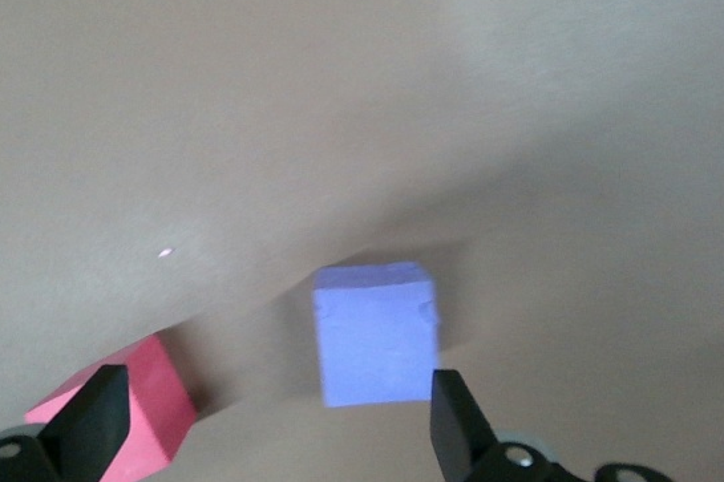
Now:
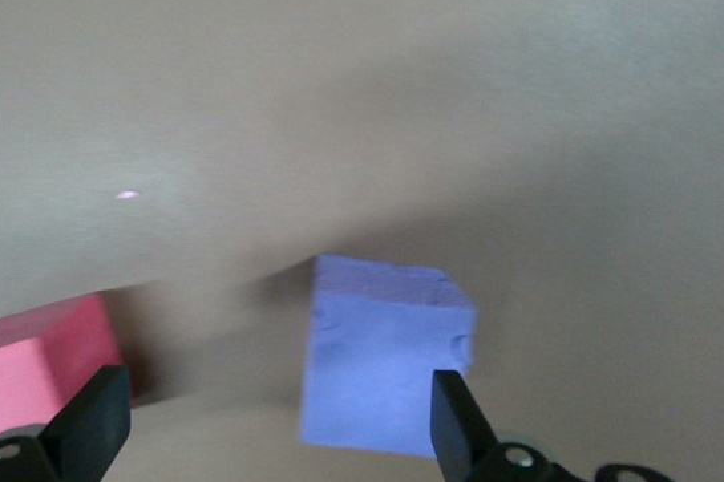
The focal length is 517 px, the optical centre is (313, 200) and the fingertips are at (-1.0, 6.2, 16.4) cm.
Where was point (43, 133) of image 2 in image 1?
[94, 219]
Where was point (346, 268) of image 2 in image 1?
[338, 274]
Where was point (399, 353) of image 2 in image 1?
[383, 324]
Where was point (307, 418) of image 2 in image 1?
[329, 388]
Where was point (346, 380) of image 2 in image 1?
[349, 352]
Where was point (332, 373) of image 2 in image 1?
[338, 349]
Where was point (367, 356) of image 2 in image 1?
[361, 331]
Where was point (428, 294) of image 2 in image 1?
[399, 277]
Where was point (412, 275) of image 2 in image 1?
[390, 269]
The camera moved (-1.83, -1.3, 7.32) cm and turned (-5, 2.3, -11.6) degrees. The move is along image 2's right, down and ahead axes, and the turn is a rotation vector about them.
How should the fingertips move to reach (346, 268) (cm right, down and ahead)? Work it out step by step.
Match in image 1: (338, 274)
Lens distortion: small
With the camera's turn undone = (338, 274) rotated by (5, -2.3, 11.6) degrees = (307, 230)
Parallax in x = 307 - 346 = -39 px
Pixels from centre = 307 - 313 = -6 px
Depth = (focal length * move right - pixels from centre * move ahead) / parallax = (517 * (-1.83) - (-6) * 7.32) / (-39) = (-946.11 - (-43.92)) / (-39) = -902.19 / (-39) = 23.1 cm
Right of the camera = (x - centre x) * depth / focal length = (346 - 313) * 23.1 / 517 = 1.5 cm
Down from the camera = (y - centre y) * depth / focal length = (268 - 200) * 23.1 / 517 = 3.0 cm
Offset = (right, down, depth) - fingertips = (1.5, 3.0, 23.1) - (-1.0, 6.2, 16.4) = (2.5, -3.2, 6.7) cm
Between the fingers? no
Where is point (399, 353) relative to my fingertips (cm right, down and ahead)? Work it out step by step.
Match in image 1: (383, 324)
Lens distortion: small
With the camera's turn undone = (383, 324) rotated by (5, -2.3, 11.6) degrees = (340, 286)
Parallax in y = 286 - 353 = -67 px
Pixels from centre = 286 - 200 = 86 px
Depth = (focal length * move down - pixels from centre * move ahead) / parallax = (517 * (-1.3) - 86 * 7.32) / (-67) = (-672.1 - 629.52) / (-67) = -1301.62 / (-67) = 19.4 cm
Right of the camera = (x - centre x) * depth / focal length = (399 - 313) * 19.4 / 517 = 3.2 cm
Down from the camera = (y - centre y) * depth / focal length = (353 - 200) * 19.4 / 517 = 5.7 cm
Offset = (right, down, depth) - fingertips = (3.2, 5.7, 19.4) - (-1.0, 6.2, 16.4) = (4.2, -0.5, 3.0) cm
Between the fingers? no
